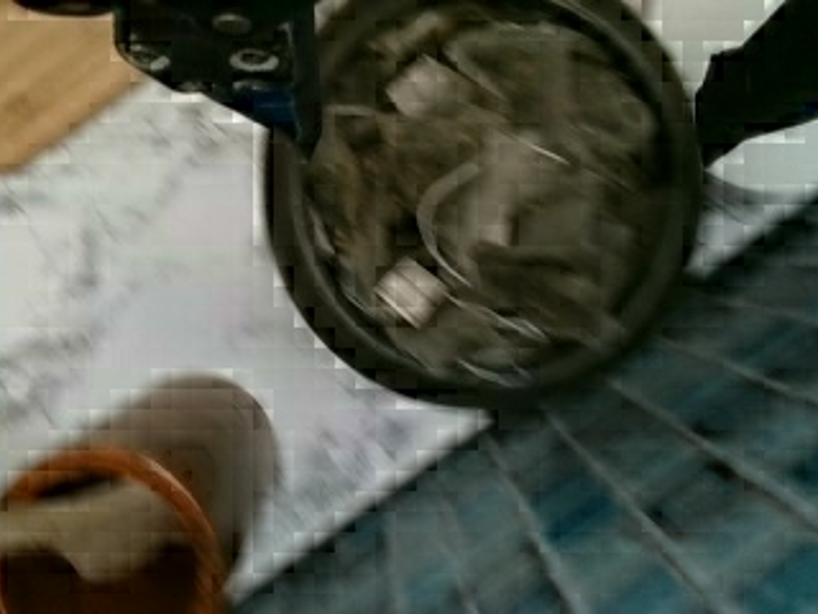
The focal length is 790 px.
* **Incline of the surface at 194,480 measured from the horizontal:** 89 deg
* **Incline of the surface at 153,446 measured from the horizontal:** 88 deg
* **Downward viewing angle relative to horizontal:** 85 deg
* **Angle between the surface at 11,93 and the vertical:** 89 deg
